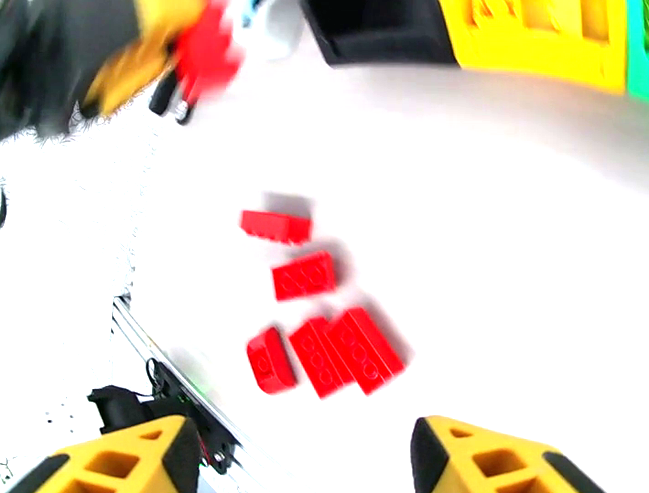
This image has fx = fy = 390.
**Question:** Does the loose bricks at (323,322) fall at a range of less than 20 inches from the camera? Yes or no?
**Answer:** yes

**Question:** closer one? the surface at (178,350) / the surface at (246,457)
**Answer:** the surface at (246,457)

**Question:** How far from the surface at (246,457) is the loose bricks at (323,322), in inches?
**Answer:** 8.7 inches

